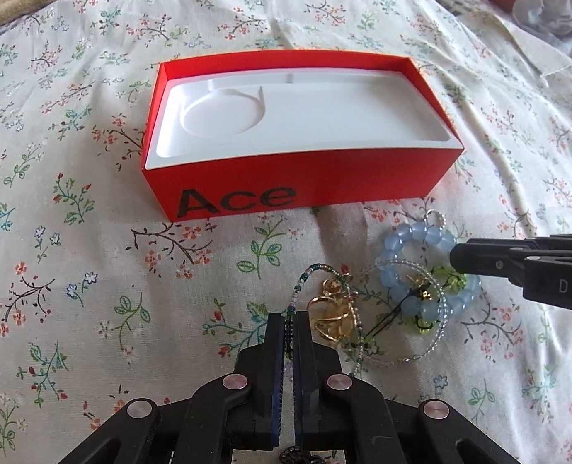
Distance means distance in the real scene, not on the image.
### How far is the point at [322, 424] to the point at [337, 287]? Reply in plain English.
About 11.2 cm apart.

### Measure how far the red box at [333, 191] and the point at [342, 332] are from each other. Reply in plain English.
I get 8.2 cm.

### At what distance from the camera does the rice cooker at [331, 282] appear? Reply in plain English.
This photo doesn't show any rice cooker.

